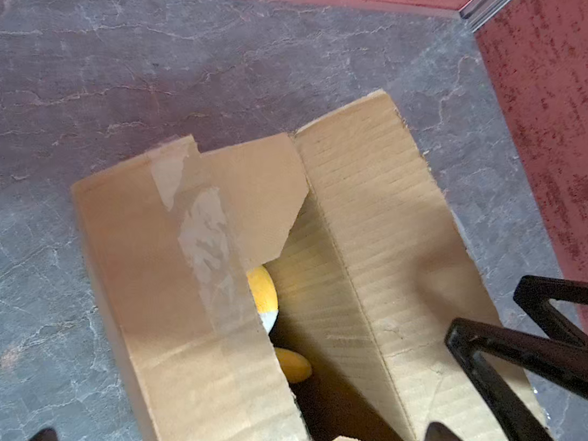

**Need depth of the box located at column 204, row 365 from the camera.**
16.5 cm

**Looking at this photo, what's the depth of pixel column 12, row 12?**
32.6 cm

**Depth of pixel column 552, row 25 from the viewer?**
64.7 cm

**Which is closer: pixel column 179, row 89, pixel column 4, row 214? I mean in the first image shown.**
Pixel column 4, row 214

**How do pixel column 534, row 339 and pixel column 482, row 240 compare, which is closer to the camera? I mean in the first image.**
Pixel column 534, row 339

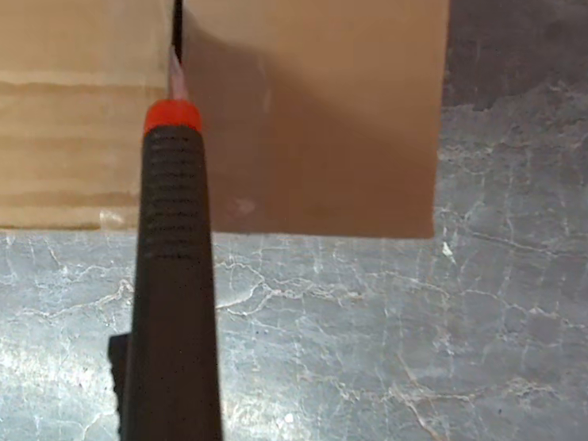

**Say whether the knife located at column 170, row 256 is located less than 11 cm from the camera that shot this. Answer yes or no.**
Yes

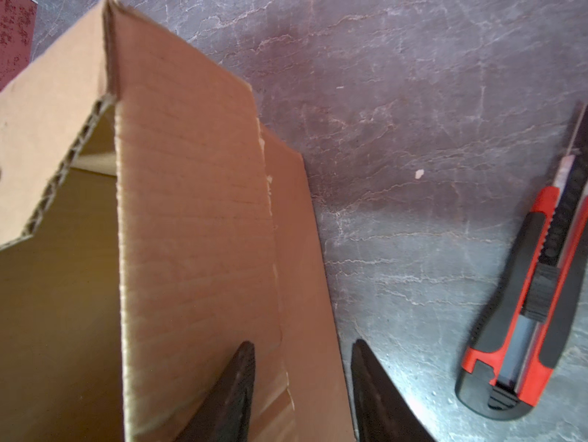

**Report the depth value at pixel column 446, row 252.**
17.9 cm

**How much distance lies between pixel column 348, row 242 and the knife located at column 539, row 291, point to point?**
12.0 cm

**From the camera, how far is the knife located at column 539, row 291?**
14.6 cm

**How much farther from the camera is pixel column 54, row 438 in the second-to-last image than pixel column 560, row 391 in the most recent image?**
13.6 cm

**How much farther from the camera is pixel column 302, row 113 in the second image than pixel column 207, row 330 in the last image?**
6.1 cm

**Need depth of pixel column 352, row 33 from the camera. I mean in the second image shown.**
14.5 cm

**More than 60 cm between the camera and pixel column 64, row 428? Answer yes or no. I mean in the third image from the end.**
No

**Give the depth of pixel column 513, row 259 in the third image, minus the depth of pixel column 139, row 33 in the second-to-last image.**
2.3 cm

